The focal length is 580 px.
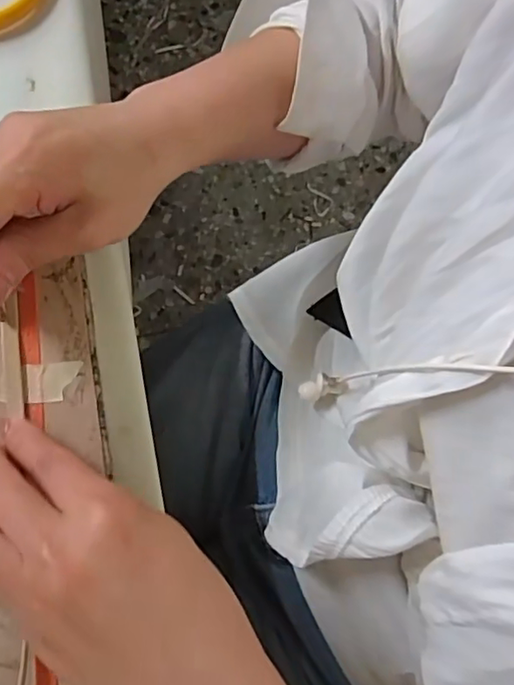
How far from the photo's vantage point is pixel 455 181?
26.2 centimetres

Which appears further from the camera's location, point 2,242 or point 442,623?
point 442,623

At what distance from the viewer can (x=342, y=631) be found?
0.336 m

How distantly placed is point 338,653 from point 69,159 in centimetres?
29.4

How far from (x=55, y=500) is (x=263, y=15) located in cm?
30.6

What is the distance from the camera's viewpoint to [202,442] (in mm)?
409

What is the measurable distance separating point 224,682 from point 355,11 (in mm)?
324

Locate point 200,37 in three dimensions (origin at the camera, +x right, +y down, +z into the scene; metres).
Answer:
(-0.125, -0.638, 1.168)

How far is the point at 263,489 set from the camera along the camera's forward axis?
0.375 metres

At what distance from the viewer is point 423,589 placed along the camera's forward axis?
0.273 m

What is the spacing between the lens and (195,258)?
1.059 metres

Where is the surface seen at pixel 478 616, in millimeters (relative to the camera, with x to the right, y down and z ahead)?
(76, 99, 243)

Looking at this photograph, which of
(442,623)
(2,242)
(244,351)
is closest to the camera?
(2,242)

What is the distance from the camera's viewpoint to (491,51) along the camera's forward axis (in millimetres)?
256

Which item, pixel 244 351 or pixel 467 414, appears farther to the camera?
pixel 244 351

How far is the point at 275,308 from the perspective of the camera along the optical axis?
410 mm

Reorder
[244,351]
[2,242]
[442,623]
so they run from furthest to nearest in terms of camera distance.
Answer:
[244,351]
[442,623]
[2,242]

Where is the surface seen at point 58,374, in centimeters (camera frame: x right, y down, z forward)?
(-10.0, 1.5, 27.6)

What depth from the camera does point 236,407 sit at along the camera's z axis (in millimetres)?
405

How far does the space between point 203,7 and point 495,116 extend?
114.5 centimetres

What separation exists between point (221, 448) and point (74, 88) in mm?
257

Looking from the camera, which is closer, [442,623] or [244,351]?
[442,623]

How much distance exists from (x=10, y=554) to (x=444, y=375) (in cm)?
17.8
